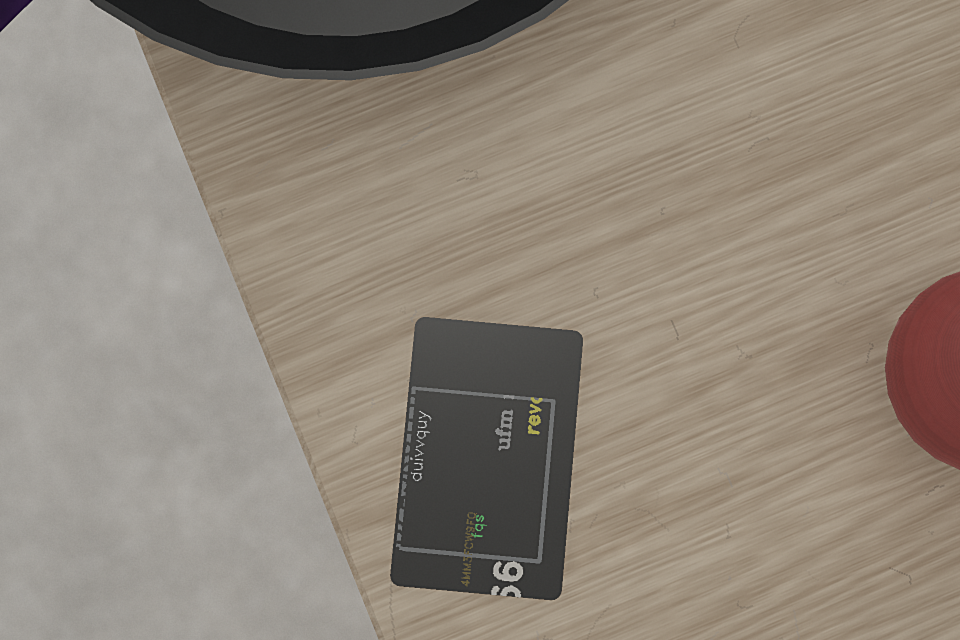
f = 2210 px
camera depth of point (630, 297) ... 70.8 centimeters
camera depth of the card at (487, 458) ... 69.8 centimeters
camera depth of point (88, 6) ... 163.7 centimeters
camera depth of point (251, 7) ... 72.1 centimeters
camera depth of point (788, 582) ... 69.2 centimeters
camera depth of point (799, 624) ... 69.0 centimeters
